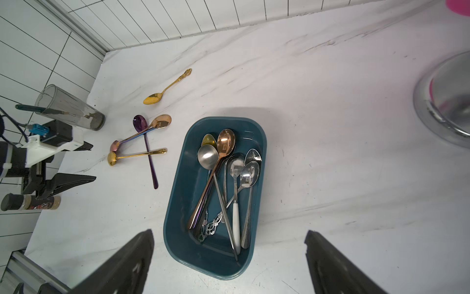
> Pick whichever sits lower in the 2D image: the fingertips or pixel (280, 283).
Pixel (280, 283)
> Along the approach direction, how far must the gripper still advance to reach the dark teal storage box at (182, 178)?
8.1 in
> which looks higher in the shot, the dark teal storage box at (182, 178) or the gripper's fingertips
The dark teal storage box at (182, 178)
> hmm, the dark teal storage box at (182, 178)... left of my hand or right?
Left
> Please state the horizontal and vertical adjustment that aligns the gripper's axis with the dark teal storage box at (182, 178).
3.7 in to the left; 4.4 in down
